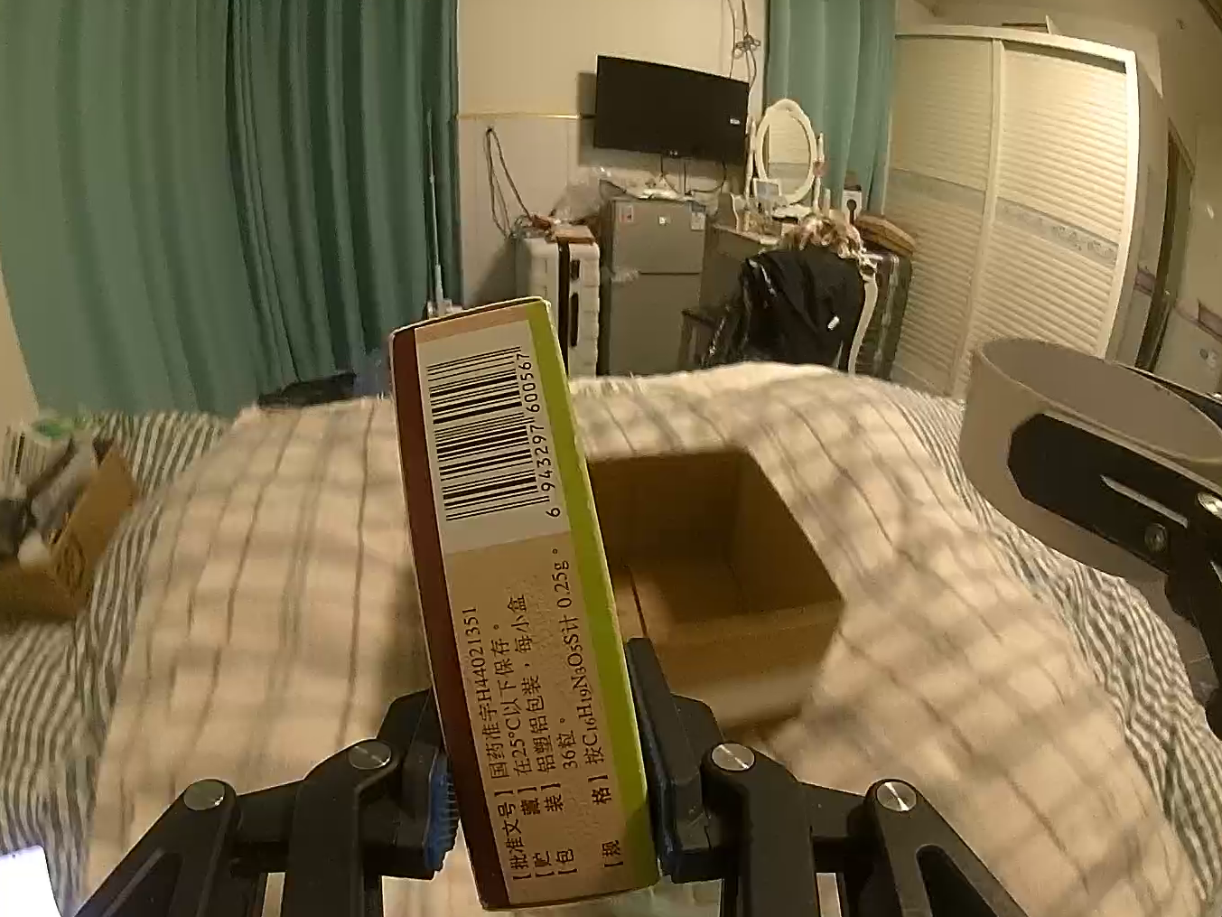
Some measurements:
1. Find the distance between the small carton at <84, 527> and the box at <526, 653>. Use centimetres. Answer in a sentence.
It's about 60.1 cm.
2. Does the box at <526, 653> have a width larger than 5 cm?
no
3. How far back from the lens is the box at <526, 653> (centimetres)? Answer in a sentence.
It's roughly 8.1 cm from the lens.
